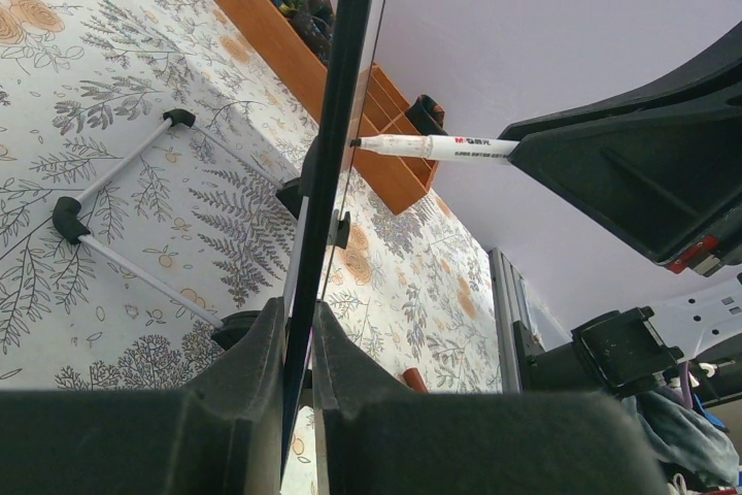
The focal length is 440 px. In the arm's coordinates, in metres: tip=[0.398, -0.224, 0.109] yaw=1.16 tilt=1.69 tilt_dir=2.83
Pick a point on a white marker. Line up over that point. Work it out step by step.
White marker: pixel (454, 149)
Where the gripper would land: (152, 423)
Gap right in the image ~ 0.034 m
Gap up in the image ~ 0.068 m
Image right, in the arm's axes = (cos(yaw), sin(yaw)) = (cos(1.16), sin(1.16)) = (0.399, 0.917)
Image up, in the arm's axes = (-sin(yaw), cos(yaw)) = (-0.917, 0.399)
Move = gap right * image right + gap up * image up = 0.034 * (0.399, 0.917) + 0.068 * (-0.917, 0.399) = (-0.049, 0.058) m
Target = tip + move = (0.398, -0.224) + (-0.049, 0.058) = (0.349, -0.166) m
Length of the move = sqrt((-0.049)**2 + 0.058**2) = 0.076 m
Lined up before the move (within 0.02 m)? 0.076 >= 0.02, so no
